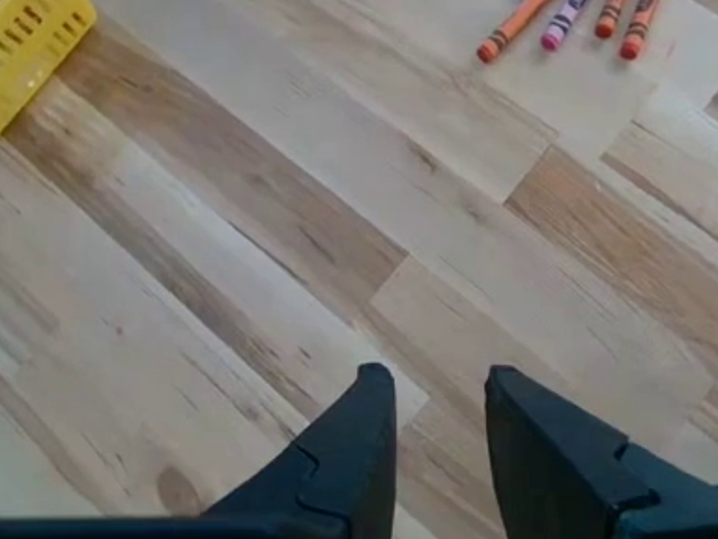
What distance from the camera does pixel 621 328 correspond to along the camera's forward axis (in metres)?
0.256

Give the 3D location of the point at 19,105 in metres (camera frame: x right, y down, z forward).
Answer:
(-0.183, -0.088, 0.338)

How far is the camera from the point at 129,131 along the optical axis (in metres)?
0.328

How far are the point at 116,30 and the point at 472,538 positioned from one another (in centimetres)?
31.8

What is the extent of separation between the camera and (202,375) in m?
0.290

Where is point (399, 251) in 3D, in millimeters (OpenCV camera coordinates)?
(19, -8, 284)

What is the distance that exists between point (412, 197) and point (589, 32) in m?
0.117

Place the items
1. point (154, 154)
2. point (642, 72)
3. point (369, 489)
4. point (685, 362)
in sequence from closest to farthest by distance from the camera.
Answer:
point (369, 489)
point (685, 362)
point (642, 72)
point (154, 154)

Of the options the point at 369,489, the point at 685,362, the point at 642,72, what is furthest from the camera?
the point at 642,72

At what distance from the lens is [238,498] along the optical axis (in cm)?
6.0

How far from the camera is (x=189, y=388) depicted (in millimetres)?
290

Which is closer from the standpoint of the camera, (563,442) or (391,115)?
(563,442)

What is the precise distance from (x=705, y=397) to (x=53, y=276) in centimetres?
31.5

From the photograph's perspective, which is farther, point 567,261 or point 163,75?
point 163,75

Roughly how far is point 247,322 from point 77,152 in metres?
0.136

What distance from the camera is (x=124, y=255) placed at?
312mm

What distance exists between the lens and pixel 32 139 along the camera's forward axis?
0.339 meters

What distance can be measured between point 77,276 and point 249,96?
4.99 inches

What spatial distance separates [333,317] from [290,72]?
0.130 m

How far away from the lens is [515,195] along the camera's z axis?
10.96 inches

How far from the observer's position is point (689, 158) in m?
0.266

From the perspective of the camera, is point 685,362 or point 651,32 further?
point 651,32

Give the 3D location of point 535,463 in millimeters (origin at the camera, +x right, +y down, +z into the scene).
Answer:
(23, 25, 77)
